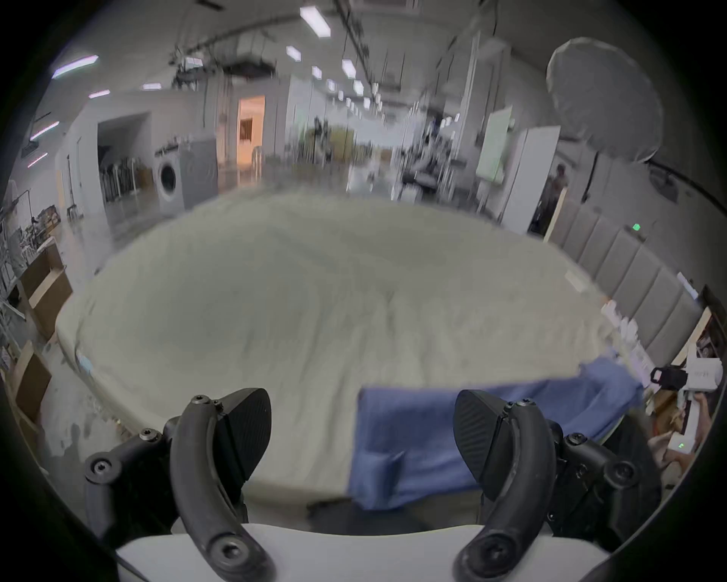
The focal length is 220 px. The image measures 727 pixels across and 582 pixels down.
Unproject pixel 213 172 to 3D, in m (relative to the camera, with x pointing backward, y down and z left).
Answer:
(-1.838, -1.378, 1.726)

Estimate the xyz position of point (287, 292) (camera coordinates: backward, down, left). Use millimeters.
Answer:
(-395, 1, 145)

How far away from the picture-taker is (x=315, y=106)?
4099 millimetres

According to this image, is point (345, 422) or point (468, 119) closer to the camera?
point (345, 422)

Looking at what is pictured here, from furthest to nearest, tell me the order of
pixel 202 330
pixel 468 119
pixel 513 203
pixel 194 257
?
pixel 468 119, pixel 513 203, pixel 194 257, pixel 202 330

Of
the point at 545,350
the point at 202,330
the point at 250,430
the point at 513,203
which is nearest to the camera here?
the point at 250,430

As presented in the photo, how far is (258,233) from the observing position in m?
0.604

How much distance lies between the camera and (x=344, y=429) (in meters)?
0.219

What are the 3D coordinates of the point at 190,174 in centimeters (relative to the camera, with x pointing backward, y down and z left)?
(-152.4, -121.0, 178.6)

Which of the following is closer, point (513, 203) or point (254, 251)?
point (254, 251)

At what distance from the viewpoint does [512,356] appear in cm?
33.6

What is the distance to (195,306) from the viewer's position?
1.058 feet

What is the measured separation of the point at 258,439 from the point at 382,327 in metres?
0.290

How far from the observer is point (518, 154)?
8.405 feet

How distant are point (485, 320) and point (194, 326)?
0.562 metres

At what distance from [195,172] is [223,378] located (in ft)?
8.170

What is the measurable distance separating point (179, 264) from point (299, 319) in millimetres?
392

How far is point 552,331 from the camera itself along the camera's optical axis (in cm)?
41.6

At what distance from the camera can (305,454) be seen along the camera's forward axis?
0.186 m

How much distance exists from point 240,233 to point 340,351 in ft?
1.731

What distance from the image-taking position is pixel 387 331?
0.351m

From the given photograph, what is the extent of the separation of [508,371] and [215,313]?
0.521 metres

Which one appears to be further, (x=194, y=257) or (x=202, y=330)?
(x=194, y=257)
